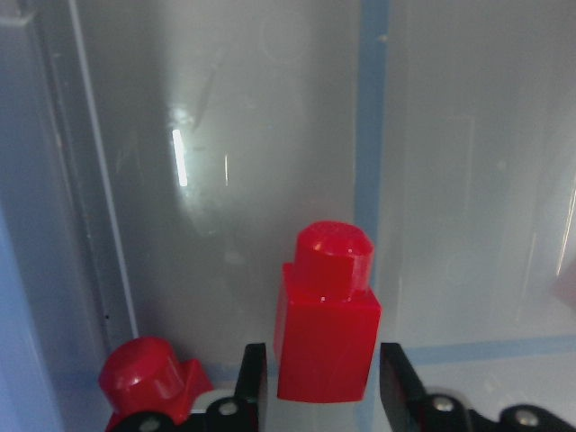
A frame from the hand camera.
Find the depth of the spot at (399, 267). (in cm) Roughly is fine. Write numbers in words. Answer: Seventeen centimetres.
What's the depth to the spot at (113, 42)? (in cm) Roughly is fine. Write numbers in words. Answer: Fourteen centimetres.
Give me the range from the camera to the spot at (76, 193). (in cm) Roughly is fine. Write numbers in words. Answer: Fifteen centimetres.
Which is at less depth: the spot at (449, 237) or the spot at (120, 148)? Answer: The spot at (120, 148).
How far is the spot at (15, 407) located from the spot at (120, 148)? (in cm) Roughly is fine. Write numbers in words. Answer: Nine centimetres.
Estimate the distance between the camera and the spot at (15, 407). (in cm) Roughly is fine. Write numbers in words. Answer: Thirteen centimetres.
